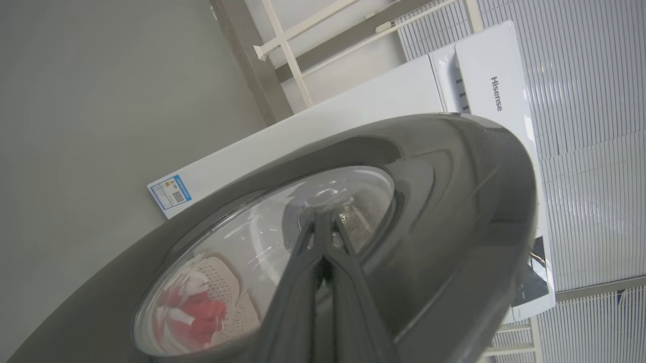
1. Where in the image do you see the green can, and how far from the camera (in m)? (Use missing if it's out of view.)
missing
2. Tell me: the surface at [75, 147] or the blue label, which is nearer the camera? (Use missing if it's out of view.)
The surface at [75, 147].
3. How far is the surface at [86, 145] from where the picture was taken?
Around 0.49 m.
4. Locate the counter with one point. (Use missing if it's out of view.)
missing
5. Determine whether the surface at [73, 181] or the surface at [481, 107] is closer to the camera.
The surface at [481, 107].
